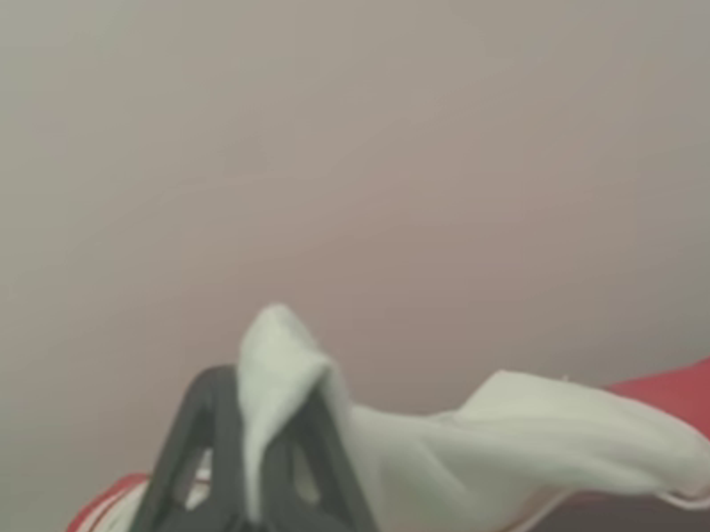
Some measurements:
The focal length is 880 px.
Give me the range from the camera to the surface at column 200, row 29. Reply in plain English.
The estimated depth of the surface at column 200, row 29 from the camera is 0.380 m.
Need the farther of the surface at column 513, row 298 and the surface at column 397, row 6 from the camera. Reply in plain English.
Of the surface at column 513, row 298 and the surface at column 397, row 6, the one sitting further away is the surface at column 513, row 298.
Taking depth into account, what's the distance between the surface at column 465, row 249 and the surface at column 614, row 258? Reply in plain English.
Going straight from the surface at column 465, row 249 to the surface at column 614, row 258 covers 0.097 m.
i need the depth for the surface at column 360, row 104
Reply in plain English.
The surface at column 360, row 104 is at a depth of 0.420 m.
